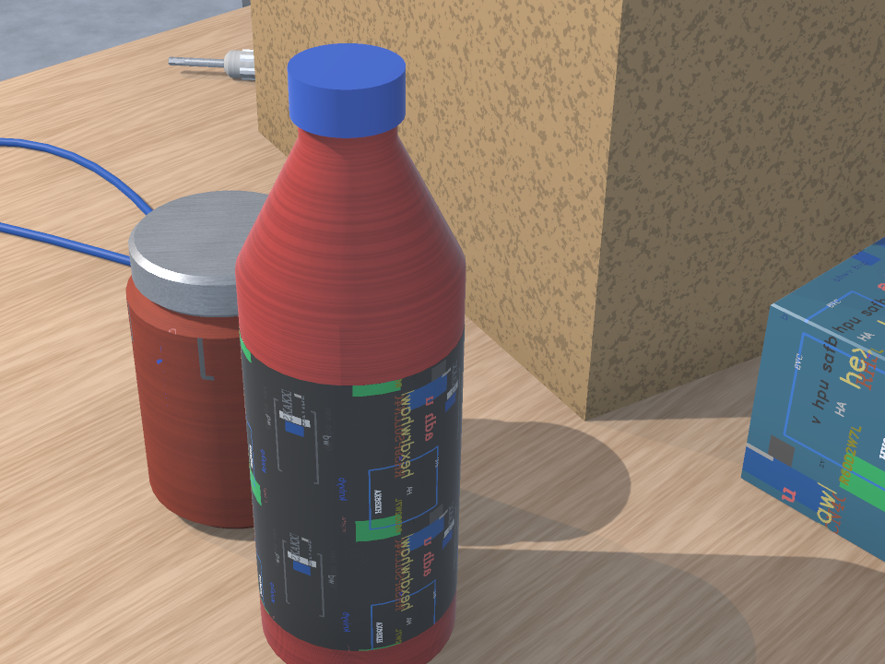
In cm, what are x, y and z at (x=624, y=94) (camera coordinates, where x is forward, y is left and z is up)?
(47.7, -6.2, 8.0)

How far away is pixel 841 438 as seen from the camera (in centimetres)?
47.9

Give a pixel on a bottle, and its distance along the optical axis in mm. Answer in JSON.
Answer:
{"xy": [353, 377], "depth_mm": 372}

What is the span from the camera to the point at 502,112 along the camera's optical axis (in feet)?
1.771

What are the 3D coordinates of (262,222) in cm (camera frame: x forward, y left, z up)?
(37.4, 4.8, 2.9)

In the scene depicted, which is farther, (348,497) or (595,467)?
(595,467)

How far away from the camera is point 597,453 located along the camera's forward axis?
1.752 ft

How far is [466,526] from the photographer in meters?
0.498

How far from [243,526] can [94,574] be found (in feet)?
0.171

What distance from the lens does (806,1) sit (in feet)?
1.646

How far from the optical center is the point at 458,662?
44.4 centimetres

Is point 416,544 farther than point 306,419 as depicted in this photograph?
Yes

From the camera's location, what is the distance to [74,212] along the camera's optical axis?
68.4 centimetres

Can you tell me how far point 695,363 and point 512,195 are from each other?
0.102 m

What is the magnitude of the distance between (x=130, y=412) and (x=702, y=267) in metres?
0.229

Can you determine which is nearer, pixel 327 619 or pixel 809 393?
pixel 327 619

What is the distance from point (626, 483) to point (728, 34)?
0.165 meters

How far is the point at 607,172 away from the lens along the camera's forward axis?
0.491 meters
